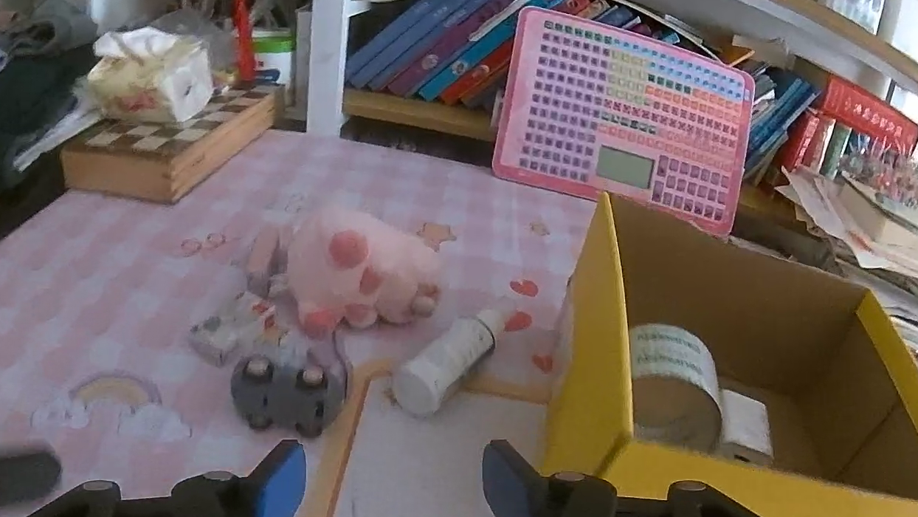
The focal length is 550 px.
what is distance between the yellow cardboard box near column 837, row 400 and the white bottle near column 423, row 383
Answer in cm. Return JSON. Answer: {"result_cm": 32.2}
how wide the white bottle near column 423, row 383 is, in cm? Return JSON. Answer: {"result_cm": 2.8}
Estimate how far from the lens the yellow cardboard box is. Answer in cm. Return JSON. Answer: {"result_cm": 31.3}
